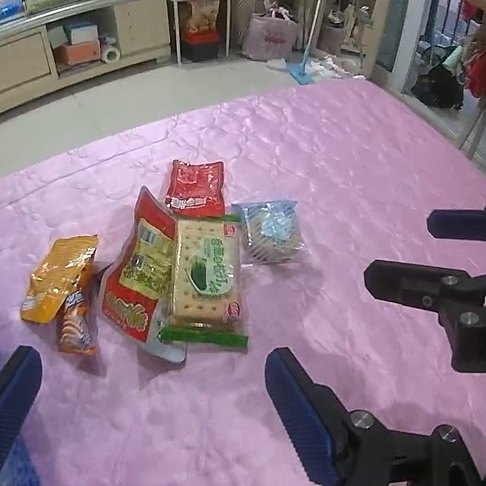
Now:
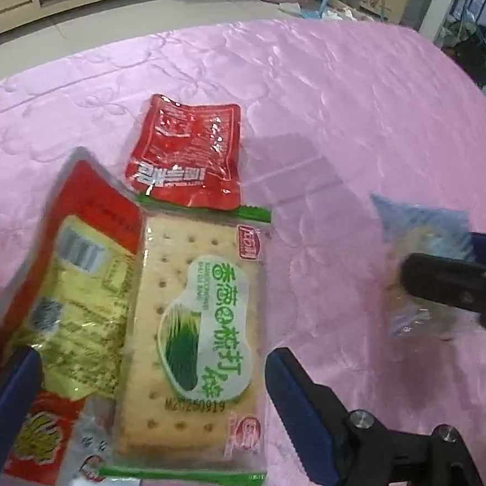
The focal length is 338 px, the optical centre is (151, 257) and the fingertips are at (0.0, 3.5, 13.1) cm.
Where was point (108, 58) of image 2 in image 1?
[142, 136]
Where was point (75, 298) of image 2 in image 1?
[148, 254]
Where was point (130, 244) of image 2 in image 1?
[170, 235]
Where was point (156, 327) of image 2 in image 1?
[185, 265]
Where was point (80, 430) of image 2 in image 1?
[156, 314]
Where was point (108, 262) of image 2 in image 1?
[160, 241]
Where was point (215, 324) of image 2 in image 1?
[213, 263]
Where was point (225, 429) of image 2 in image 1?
[222, 308]
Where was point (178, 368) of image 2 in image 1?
[197, 281]
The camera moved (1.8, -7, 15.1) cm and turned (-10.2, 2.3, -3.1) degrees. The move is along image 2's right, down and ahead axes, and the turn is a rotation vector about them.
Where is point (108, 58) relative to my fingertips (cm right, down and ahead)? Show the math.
In image 1: (142, 136)
Lens distortion: too large to triangulate
Depth by eye ~ 24.5 cm
Right of the camera ~ -3.6 cm
Down from the camera ~ -16.6 cm
From the fingertips = (right, down, depth) - fingertips = (-3.6, -16.6, 24.5) - (0.0, 3.5, 13.1) = (-3.6, -20.1, 11.4) cm
Would the fingertips close on that exact spot? no
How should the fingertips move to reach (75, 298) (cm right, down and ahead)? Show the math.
In image 1: (148, 254)
Lens distortion: small
Without the rotation = (148, 254) rotated by (10.2, -2.3, 3.1) degrees = (136, 193)
Parallax in y = 193 - 298 = -105 px
Pixels from centre = 193 - 257 = -64 px
Depth = (focal length * move down - pixels from centre * move ahead) / parallax = (338 * (-7) - (-64) * 15.1) / (-105) = (-2366 - (-966.4)) / (-105) = -1399.6 / (-105) = 13.3 cm
Right of the camera = (x - centre x) * depth / focal length = (75 - 151) * 13.3 / 338 = -3.0 cm
Down from the camera = (y - centre y) * depth / focal length = (298 - 257) * 13.3 / 338 = 1.6 cm
From the fingertips = (right, down, depth) - fingertips = (-3.0, 1.6, 13.3) - (0.0, 3.5, 13.1) = (-3.0, -1.9, 0.2) cm
Would the fingertips close on that exact spot? maybe
